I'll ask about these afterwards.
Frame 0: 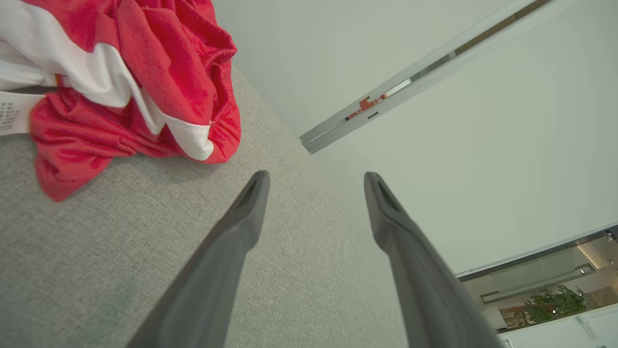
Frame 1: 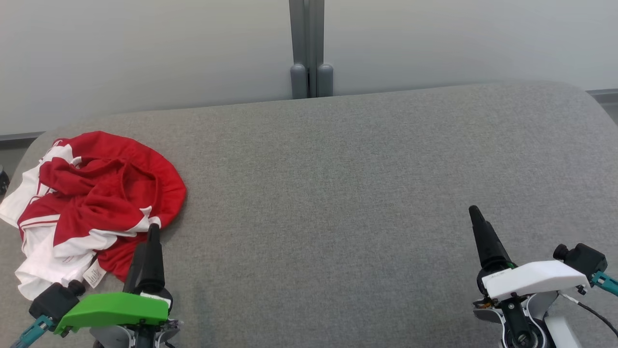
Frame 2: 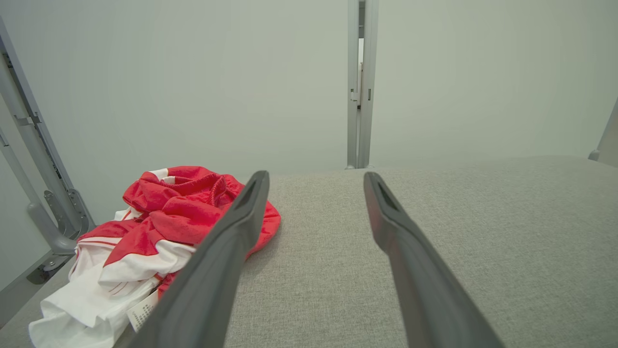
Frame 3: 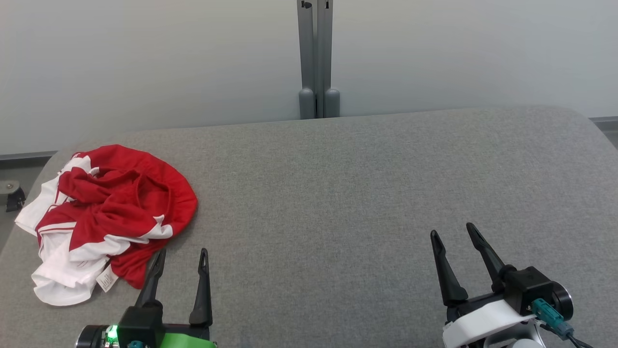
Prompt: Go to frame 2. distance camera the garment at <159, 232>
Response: Approximately 239 mm.

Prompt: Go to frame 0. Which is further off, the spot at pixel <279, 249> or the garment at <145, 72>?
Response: The spot at pixel <279, 249>, by depth.

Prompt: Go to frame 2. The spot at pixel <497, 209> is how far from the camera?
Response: About 348 mm.

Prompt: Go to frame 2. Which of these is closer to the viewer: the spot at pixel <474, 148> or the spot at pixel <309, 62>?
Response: the spot at pixel <309, 62>

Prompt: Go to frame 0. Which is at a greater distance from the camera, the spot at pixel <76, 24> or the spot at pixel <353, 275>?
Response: It's the spot at pixel <353, 275>.

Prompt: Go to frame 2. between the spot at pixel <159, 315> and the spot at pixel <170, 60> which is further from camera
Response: The spot at pixel <170, 60> is further.

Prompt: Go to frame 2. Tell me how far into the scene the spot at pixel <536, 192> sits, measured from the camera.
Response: About 388 mm from the camera.

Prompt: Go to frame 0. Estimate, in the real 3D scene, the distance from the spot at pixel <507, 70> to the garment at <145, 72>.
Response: 832 mm or so.

